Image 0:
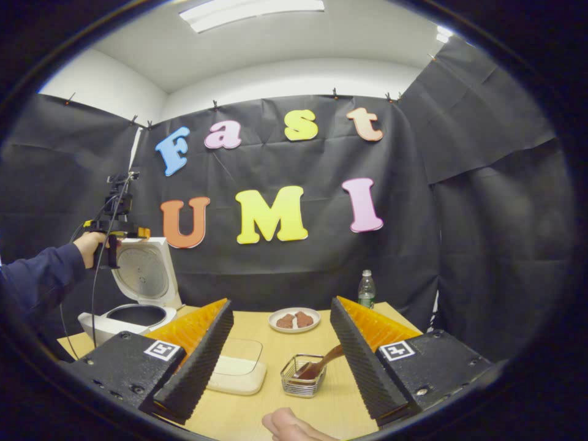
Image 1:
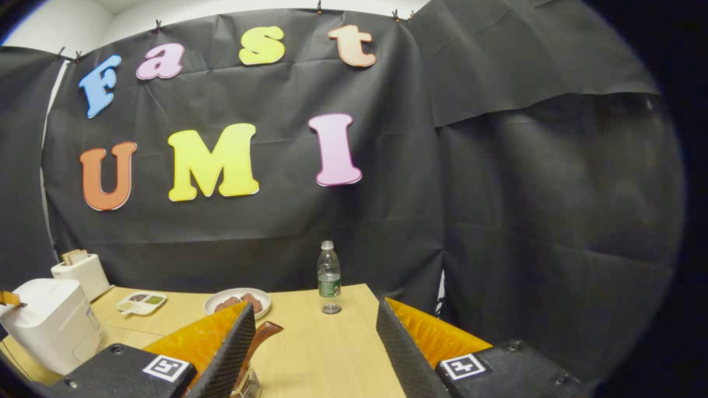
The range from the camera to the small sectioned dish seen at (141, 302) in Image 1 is 0.520 m.
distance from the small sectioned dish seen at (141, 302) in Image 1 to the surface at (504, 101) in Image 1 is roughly 1.390 m
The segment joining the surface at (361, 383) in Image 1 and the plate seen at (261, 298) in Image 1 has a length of 0.436 m.
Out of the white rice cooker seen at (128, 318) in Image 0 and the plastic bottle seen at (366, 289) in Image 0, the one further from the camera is the plastic bottle.
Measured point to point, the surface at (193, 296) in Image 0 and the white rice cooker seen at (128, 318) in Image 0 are 0.568 m apart.
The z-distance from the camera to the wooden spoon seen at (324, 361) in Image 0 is 0.265 m.
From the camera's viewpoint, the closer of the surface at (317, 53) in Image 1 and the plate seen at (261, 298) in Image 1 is the plate seen at (261, 298) in Image 1.
